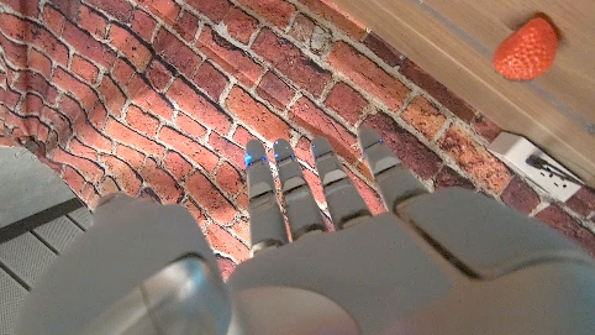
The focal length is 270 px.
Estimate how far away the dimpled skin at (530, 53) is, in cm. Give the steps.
Physical size ≈ 4.1 cm
Opposite edges: (513, 33), (546, 71)
Apparent size = √((546 − 513)² + (71 − 33)²) = 50 px
Distance = focal length × physical size ÷ apparent size = 270 × 4.1 ÷ 50 = 22.1 cm
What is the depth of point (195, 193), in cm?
75.9
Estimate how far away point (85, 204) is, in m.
0.917
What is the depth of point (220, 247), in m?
0.752
